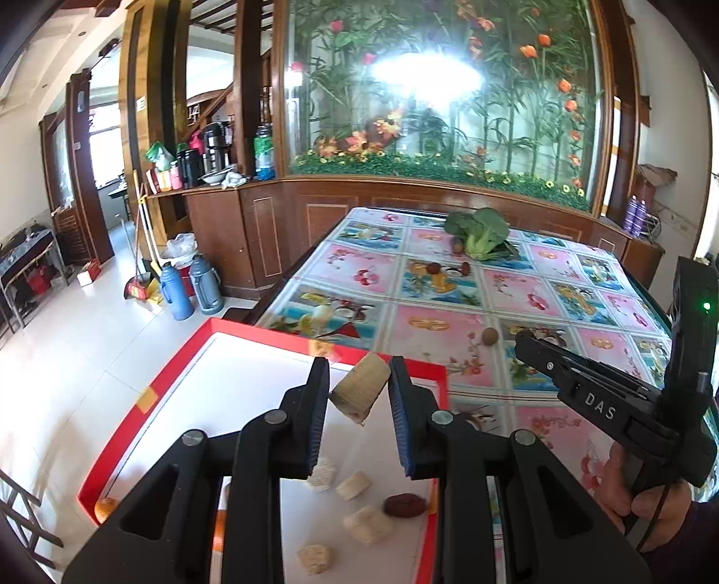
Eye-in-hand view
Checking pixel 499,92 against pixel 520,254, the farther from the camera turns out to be pixel 499,92.
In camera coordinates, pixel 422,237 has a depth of 0.575 meters.
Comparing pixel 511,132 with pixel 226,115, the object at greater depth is pixel 226,115.
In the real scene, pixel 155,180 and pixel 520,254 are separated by 1.969 meters, point to point.
